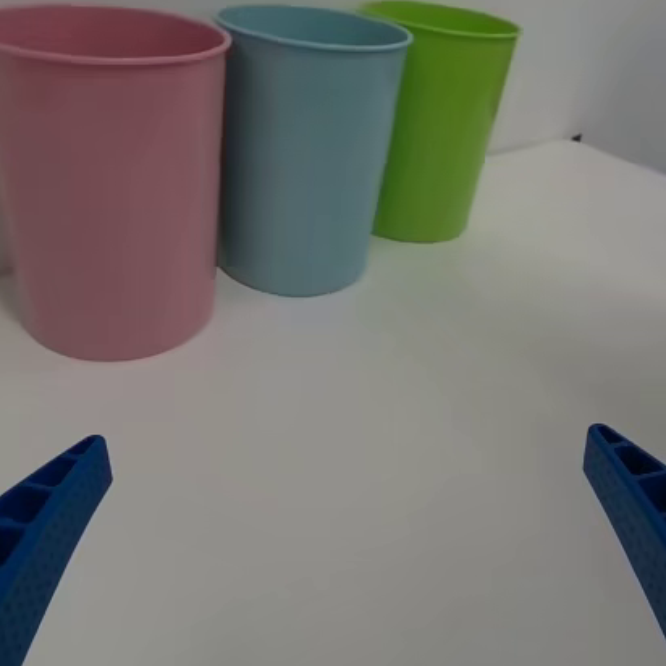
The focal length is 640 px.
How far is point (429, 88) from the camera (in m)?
0.598
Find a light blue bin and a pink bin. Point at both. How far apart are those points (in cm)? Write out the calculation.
Light blue bin: at (307, 122), depth: about 48.9 cm
Pink bin: at (105, 157), depth: about 38.8 cm
Gap in the image plane: about 12.5 cm
Depth gap = 48.9 - 38.8 = 10.1 cm
Straight-line distance = sqrt(gap in the image plane^2 + depth gap^2) = sqrt(12.5^2 + 10.1^2) = 16.1 cm
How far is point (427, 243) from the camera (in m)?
0.694
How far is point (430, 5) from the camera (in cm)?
69.3
